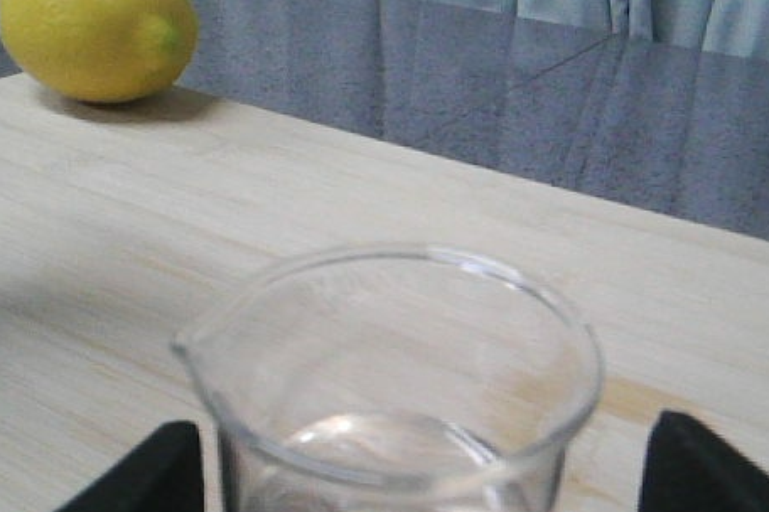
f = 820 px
[request] In this camera frame, is the lemon above or below where the gripper is pointing, i.e. should it move up or down?
[reply] Up.
[request] By how much should the gripper move forward to bring its tips level with the lemon? Measure in inches.
[reply] 8.5 inches.
[request] Lateral shift needed to align the end effector with the lemon? Measure in inches.
[reply] Left: 4.7 inches.
